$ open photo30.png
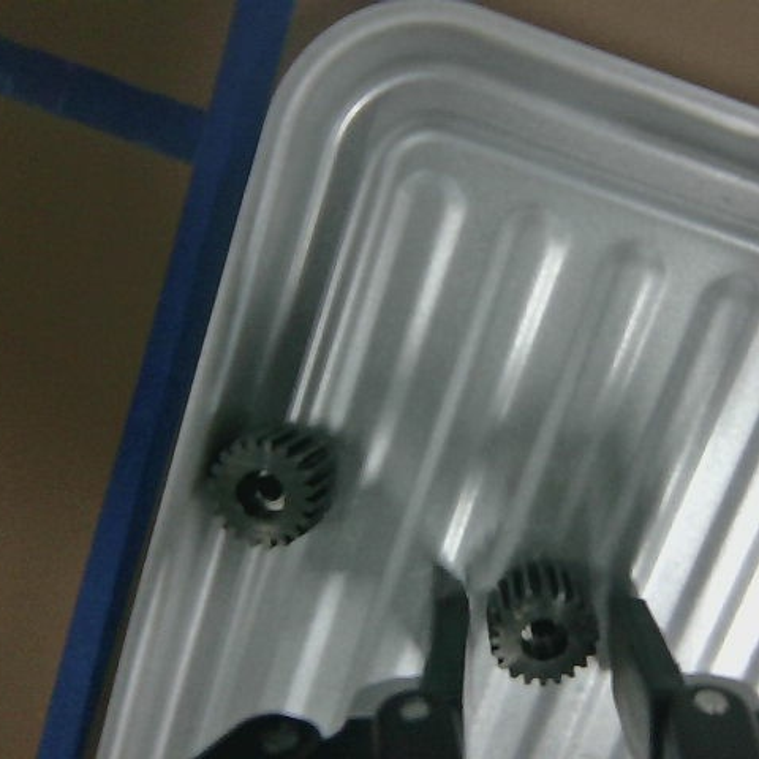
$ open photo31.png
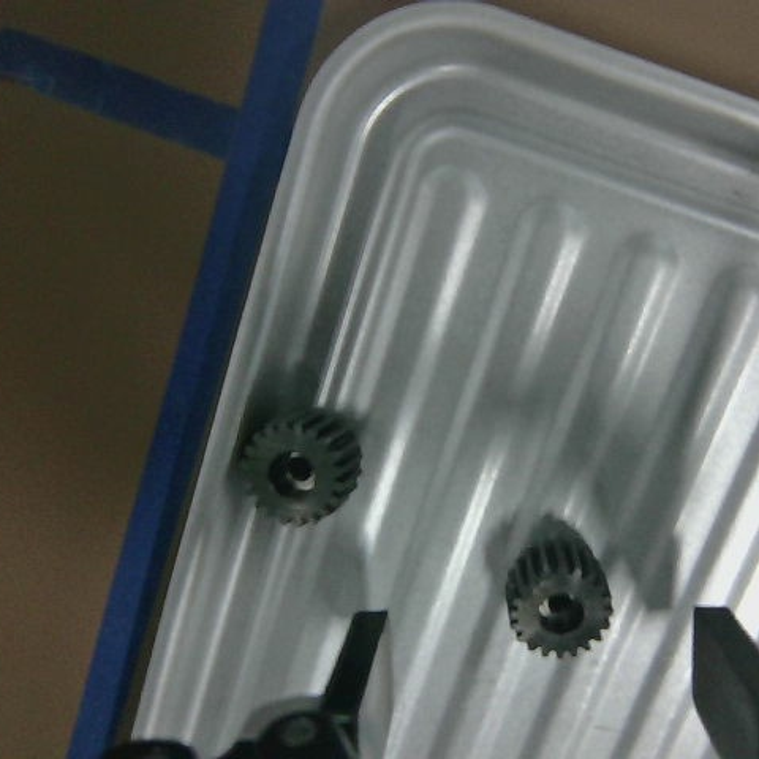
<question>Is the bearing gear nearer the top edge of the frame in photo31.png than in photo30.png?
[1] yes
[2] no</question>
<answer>1</answer>
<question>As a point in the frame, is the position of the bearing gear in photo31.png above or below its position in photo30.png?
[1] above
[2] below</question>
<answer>1</answer>
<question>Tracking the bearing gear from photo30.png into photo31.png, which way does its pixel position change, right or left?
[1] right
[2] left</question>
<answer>2</answer>
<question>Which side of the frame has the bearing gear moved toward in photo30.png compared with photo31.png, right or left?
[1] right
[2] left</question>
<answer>1</answer>
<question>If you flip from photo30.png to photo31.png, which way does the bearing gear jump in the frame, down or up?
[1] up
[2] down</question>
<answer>1</answer>
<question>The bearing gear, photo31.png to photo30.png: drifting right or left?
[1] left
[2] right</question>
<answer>2</answer>
